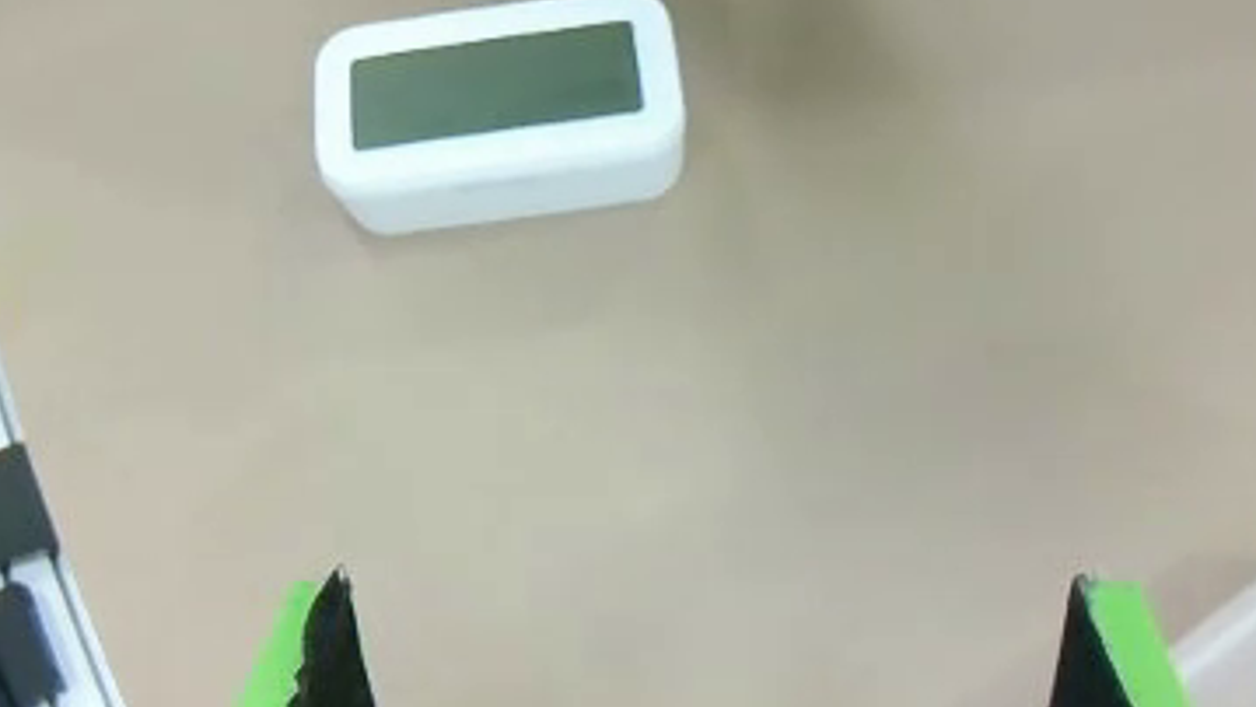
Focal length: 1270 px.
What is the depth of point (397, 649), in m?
0.391
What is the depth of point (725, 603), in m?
0.383
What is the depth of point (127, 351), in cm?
44.5
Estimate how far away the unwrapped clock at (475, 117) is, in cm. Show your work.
Actual size ≈ 12.5 cm
Opposite edges: (314, 140), (682, 88)
Size in pixels = √((682 − 314)² + (140 − 88)²) = 372 px
Distance from the camera = focal length × actual size ÷ size in pixels = 1270 × 12.5 ÷ 372 = 42.7 cm
